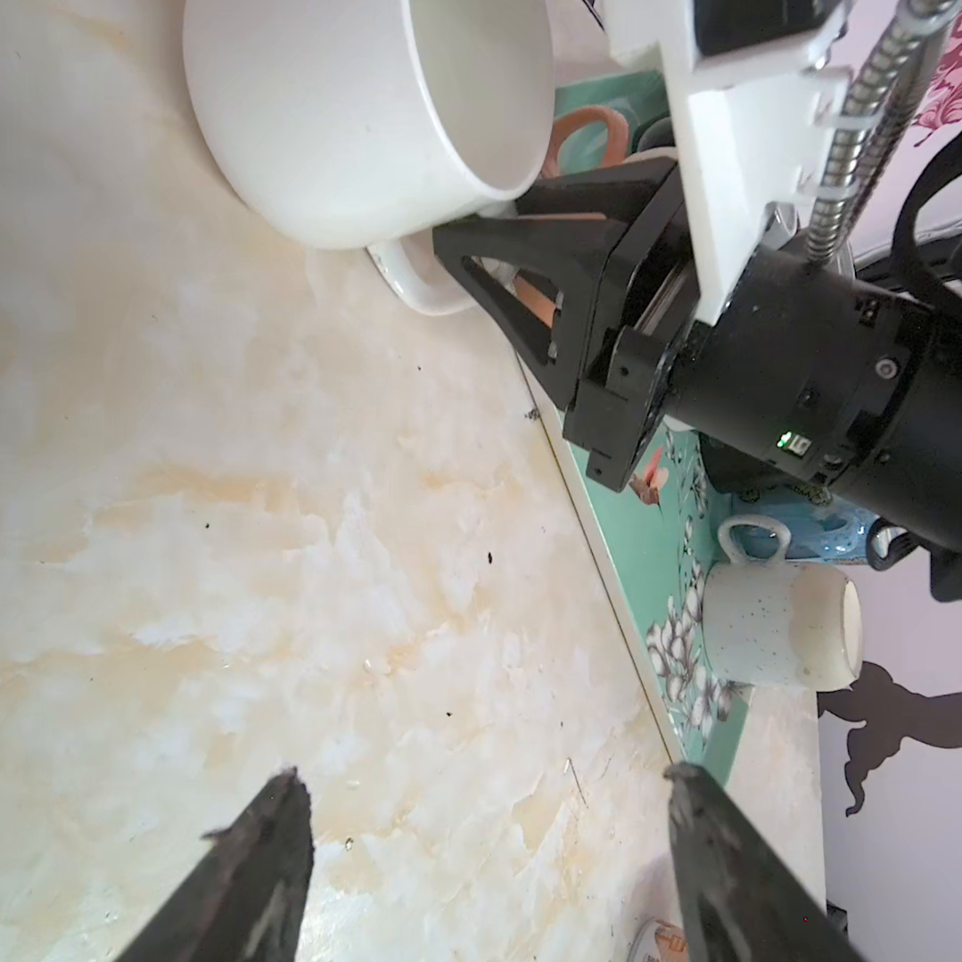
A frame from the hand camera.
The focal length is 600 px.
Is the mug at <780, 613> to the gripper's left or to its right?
right
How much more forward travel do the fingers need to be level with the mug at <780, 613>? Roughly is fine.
11 in
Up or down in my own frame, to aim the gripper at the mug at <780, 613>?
down
